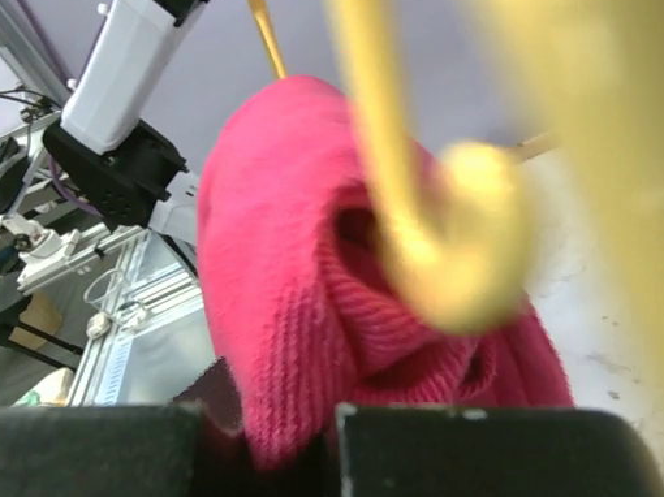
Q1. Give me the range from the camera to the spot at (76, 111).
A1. 44.8 centimetres

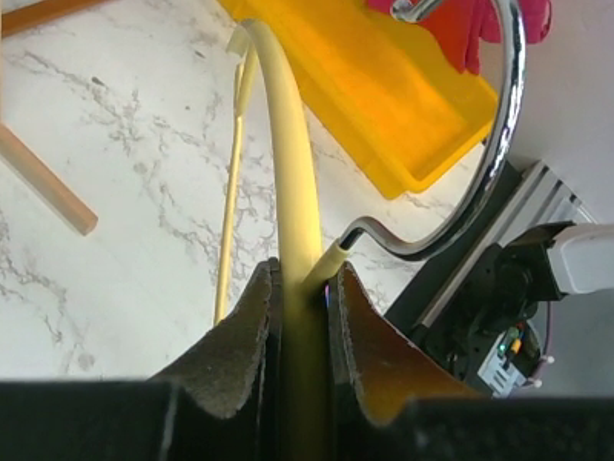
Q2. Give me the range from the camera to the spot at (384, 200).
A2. 72.8 centimetres

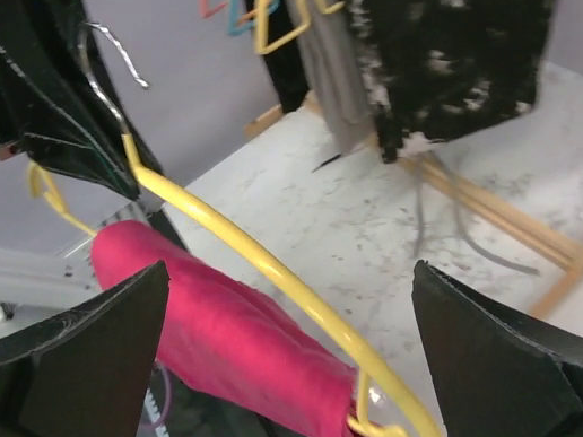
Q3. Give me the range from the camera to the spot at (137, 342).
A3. 11.9 centimetres

